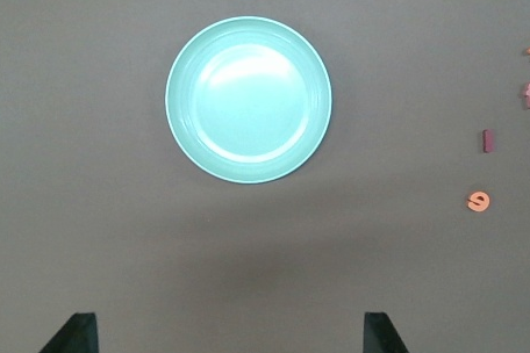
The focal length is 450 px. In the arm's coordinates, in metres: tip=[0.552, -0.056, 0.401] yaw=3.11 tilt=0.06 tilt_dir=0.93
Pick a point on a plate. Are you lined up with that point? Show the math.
Plate: pixel (248, 84)
Where the gripper would land: (263, 158)
Error right in the image ≈ -0.018 m
Error up in the image ≈ 0.091 m
Image right, in the arm's axes = (cos(yaw), sin(yaw)) = (cos(3.11), sin(3.11)) = (-1.000, 0.032)
Image up, in the arm's axes = (-sin(yaw), cos(yaw)) = (-0.032, -1.000)
Move = error right * image right + error up * image up = -0.018 * (-1.000, 0.032) + 0.091 * (-0.032, -1.000) = (0.015, -0.092) m
Goal = tip + move = (0.552, -0.056) + (0.015, -0.092) = (0.567, -0.148) m
Length of the move = sqrt(0.015^2 + (-0.092)^2) = 0.093 m
Lined up (within 0.02 m)? 0.093 >= 0.02, so no
